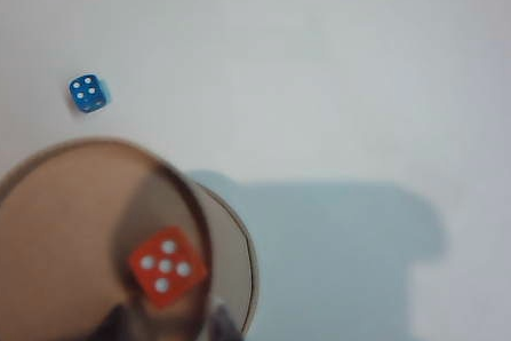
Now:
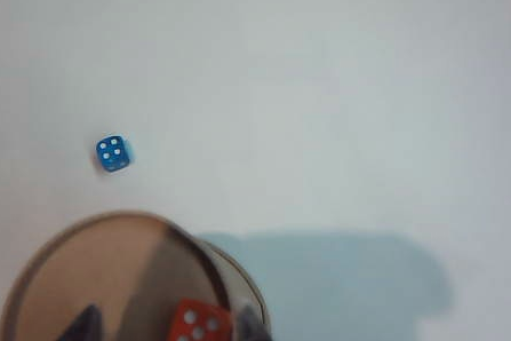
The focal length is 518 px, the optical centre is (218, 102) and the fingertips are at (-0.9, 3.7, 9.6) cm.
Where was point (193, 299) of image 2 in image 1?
[168, 226]
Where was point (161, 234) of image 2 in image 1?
[136, 162]
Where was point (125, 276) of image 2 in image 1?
[97, 204]
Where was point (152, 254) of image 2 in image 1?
[126, 182]
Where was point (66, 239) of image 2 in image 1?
[37, 166]
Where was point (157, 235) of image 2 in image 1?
[131, 163]
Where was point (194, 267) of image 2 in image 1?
[171, 194]
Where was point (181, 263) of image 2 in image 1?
[156, 191]
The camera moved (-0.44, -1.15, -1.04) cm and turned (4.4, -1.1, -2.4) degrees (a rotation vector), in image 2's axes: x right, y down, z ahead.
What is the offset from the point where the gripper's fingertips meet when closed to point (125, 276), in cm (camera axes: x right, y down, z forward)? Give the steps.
Match in image 1: (97, 204)
Lens distortion: small
Corrected for the turn = (97, 204) rotated by (-4.4, 1.1, 2.4) degrees = (100, 240)
Shift in y = 240 − 276 = -36 px
Pixels from centre = 240 − 102 = 138 px
Depth = (focal length × move down − pixels from centre × move ahead) / shift = (518 × (-1.15) − 138 × (-1.04)) / (-36) = (-595.7 − (-143.52)) / (-36) = -452.18 / (-36) = 12.6 cm
Right of the camera = (x − centre x) × depth / focal length = (125 − 218) × 12.6 / 518 = -2.3 cm
Down from the camera = (y − centre y) × depth / focal length = (276 − 102) × 12.6 / 518 = 4.2 cm
Offset = (right, down, depth) − fingertips = (-2.3, 4.2, 12.6) − (-0.9, 3.7, 9.6) = (-1.4, 0.5, 3.0) cm
Would the fingertips close on that exact spot? no
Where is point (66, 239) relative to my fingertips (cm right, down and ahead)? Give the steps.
Match in image 1: (37, 166)
Lens distortion: small
Corrected for the turn = (37, 166) rotated by (-4.4, 1.1, 2.4) degrees = (43, 199)
Shift in y = 199 − 239 = -40 px
Pixels from centre = 199 − 102 = 97 px
Depth = (focal length × move down − pixels from centre × move ahead) / shift = (518 × (-1.15) − 97 × (-1.04)) / (-40) = (-595.7 − (-100.88)) / (-40) = -494.82 / (-40) = 12.4 cm
Right of the camera = (x − centre x) × depth / focal length = (66 − 218) × 12.4 / 518 = -3.6 cm
Down from the camera = (y − centre y) × depth / focal length = (239 − 102) × 12.4 / 518 = 3.3 cm
Offset = (right, down, depth) − fingertips = (-3.6, 3.3, 12.4) − (-0.9, 3.7, 9.6) = (-2.7, -0.4, 2.8) cm
Would the fingertips close on that exact spot? no
